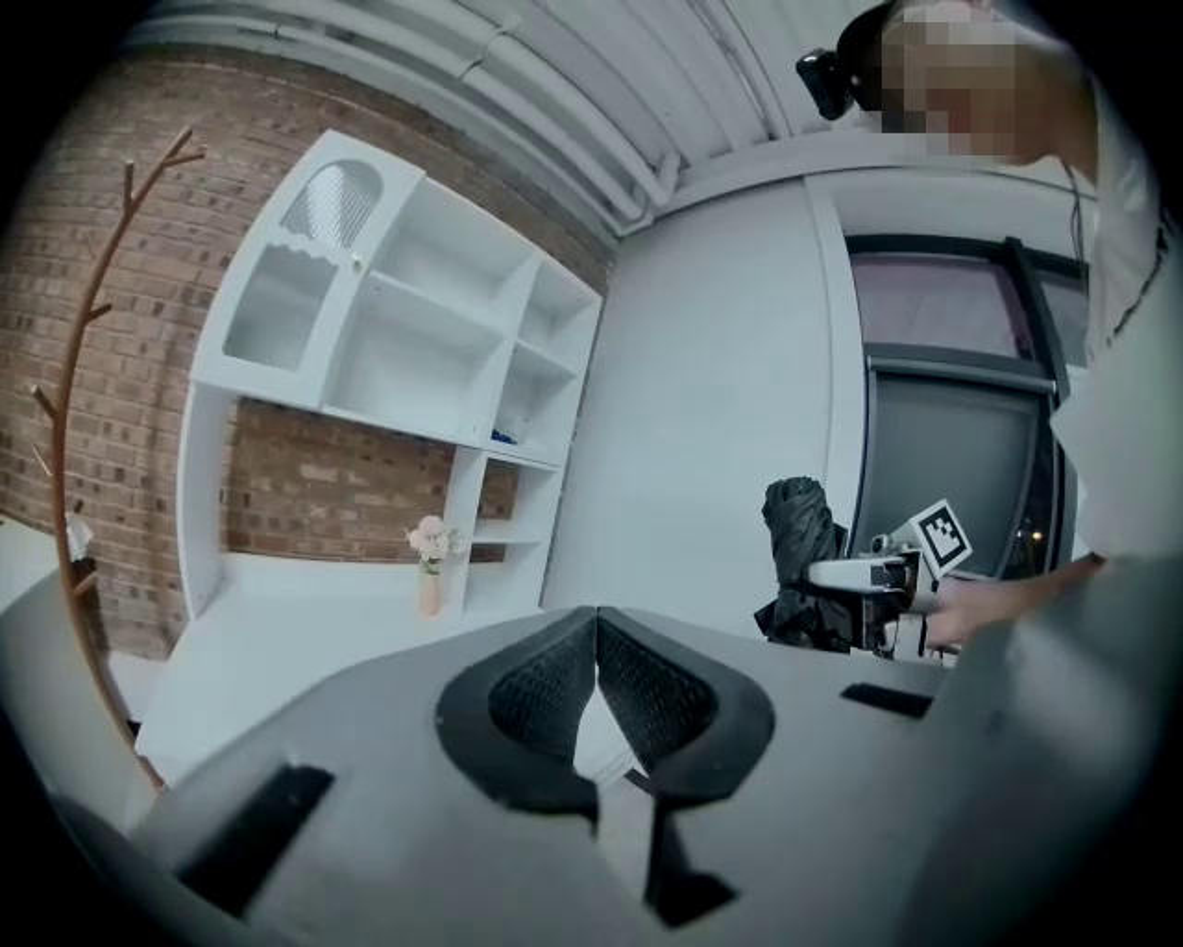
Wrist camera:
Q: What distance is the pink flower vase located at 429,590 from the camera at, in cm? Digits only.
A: 69.3
